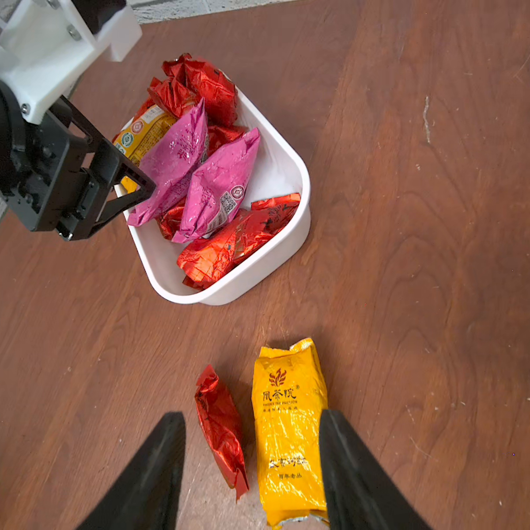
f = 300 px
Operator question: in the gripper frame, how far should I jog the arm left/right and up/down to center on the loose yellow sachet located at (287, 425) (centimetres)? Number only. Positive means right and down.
[2.1, 10.3]
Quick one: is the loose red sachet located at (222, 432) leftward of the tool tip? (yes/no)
yes
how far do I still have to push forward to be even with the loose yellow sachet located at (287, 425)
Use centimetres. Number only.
7.7
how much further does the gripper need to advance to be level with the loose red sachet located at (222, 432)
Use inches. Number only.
3.0
